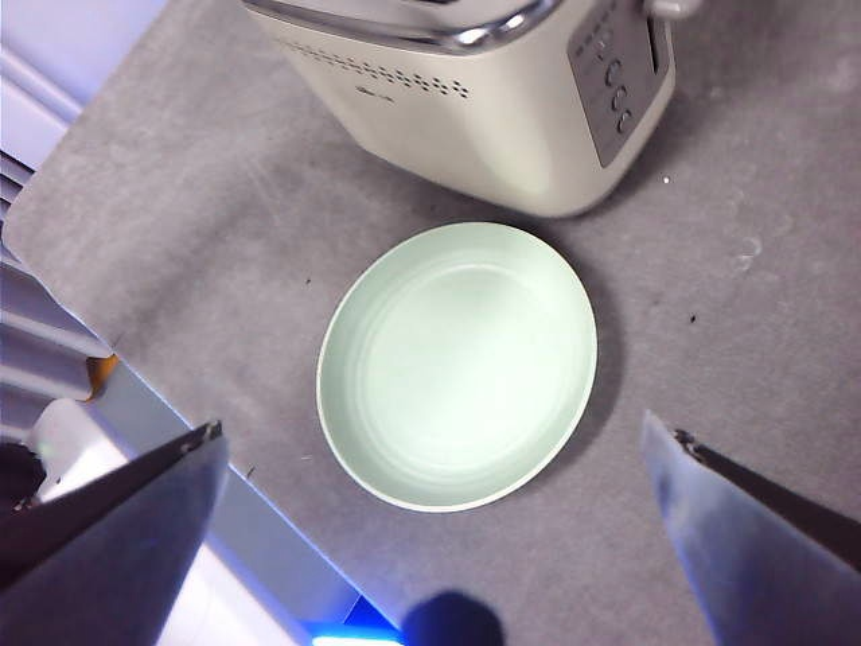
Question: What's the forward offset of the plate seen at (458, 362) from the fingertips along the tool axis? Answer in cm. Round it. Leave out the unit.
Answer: 26

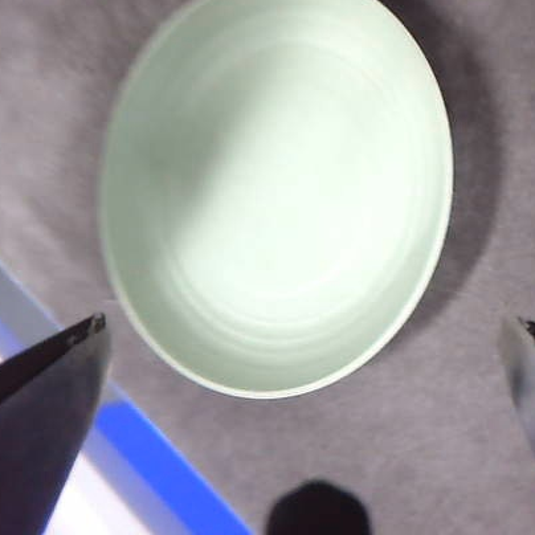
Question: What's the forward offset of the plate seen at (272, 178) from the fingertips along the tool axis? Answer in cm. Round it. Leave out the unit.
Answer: 17

